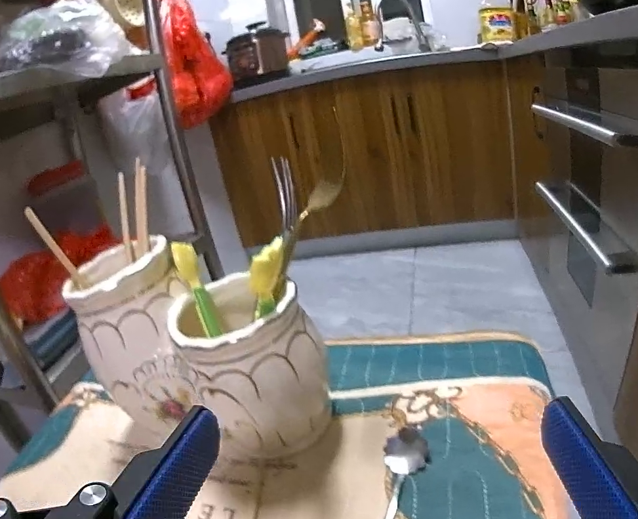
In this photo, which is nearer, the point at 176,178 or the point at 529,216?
the point at 529,216

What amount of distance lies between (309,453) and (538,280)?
123.8 centimetres

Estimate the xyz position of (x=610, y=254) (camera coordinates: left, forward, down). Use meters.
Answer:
(-0.475, 0.540, -0.018)

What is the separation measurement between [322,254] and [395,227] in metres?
0.344

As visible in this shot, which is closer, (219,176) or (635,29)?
(635,29)

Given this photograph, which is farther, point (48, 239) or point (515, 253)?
point (515, 253)

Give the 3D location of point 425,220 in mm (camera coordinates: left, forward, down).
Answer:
(-431, 1598, -161)

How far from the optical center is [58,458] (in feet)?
0.874

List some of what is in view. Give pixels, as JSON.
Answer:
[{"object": "steel shelf rack", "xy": [53, 78]}]

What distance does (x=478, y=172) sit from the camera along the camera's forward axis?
1.453 m

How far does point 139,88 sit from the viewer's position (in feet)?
2.947

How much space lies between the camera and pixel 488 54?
1222 millimetres

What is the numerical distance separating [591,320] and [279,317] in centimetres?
77.1

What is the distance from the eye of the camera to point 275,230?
178.5cm

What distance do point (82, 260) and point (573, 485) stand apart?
750 mm

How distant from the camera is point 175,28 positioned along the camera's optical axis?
1216 millimetres

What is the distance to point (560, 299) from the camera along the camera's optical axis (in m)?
0.938

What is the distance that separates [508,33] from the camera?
140.4 centimetres
